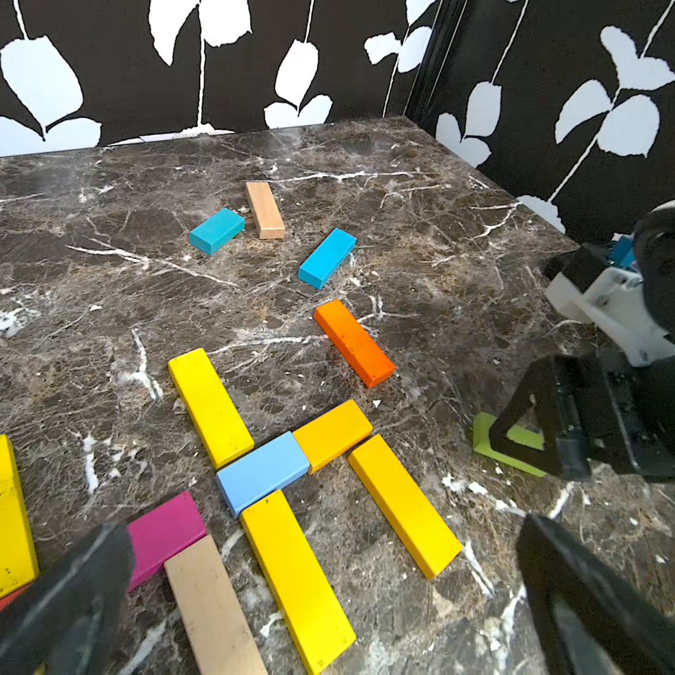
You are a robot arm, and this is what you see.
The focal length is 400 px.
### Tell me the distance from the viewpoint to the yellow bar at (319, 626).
around 22.8 centimeters

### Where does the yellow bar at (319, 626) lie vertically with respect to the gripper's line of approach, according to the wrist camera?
down: 16.8 centimeters

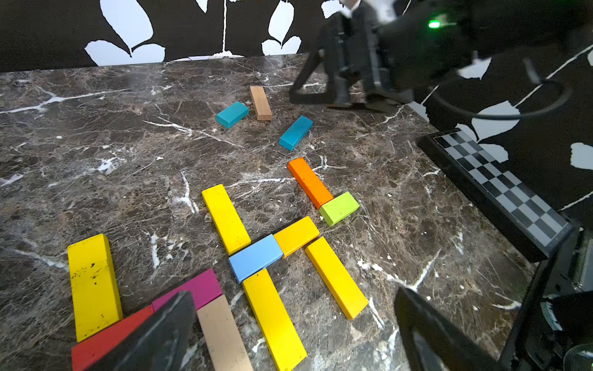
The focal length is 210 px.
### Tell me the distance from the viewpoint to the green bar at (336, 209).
around 31.8 centimeters

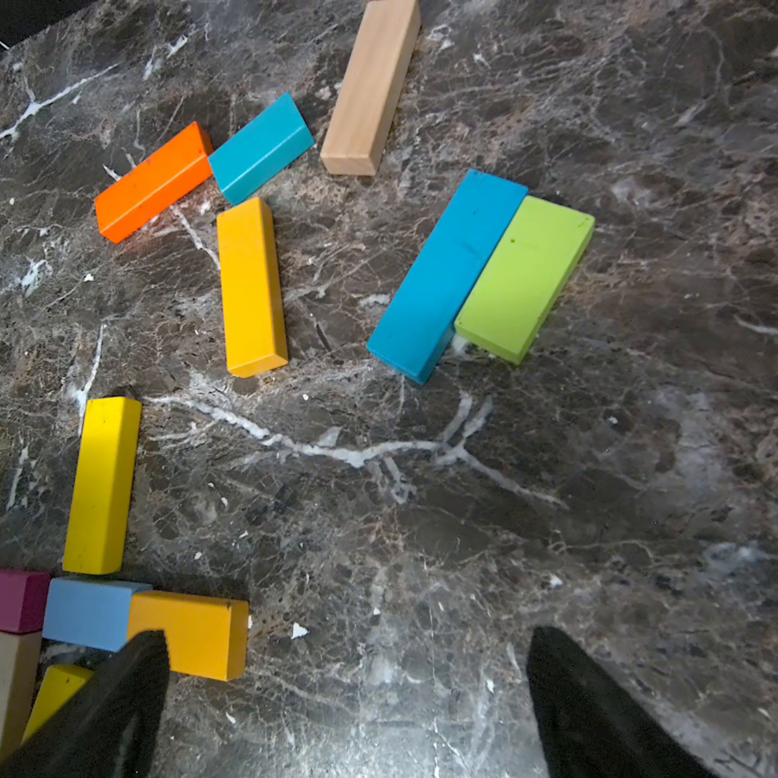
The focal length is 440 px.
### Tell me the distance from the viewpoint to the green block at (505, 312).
around 18.1 centimeters

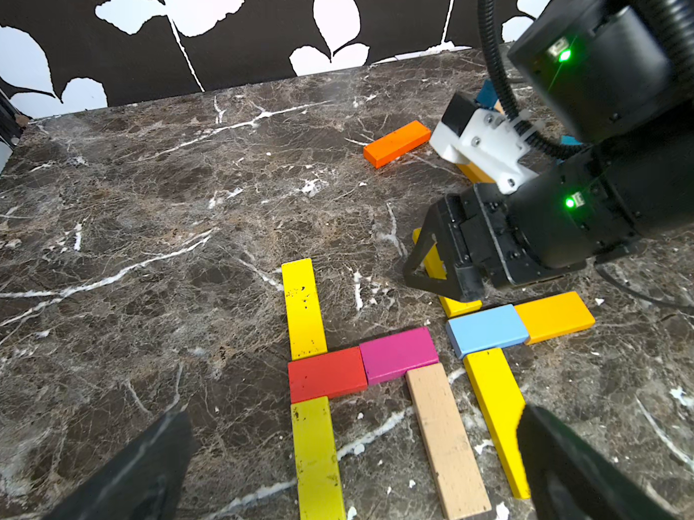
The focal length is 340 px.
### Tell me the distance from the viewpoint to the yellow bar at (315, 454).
around 23.7 centimeters

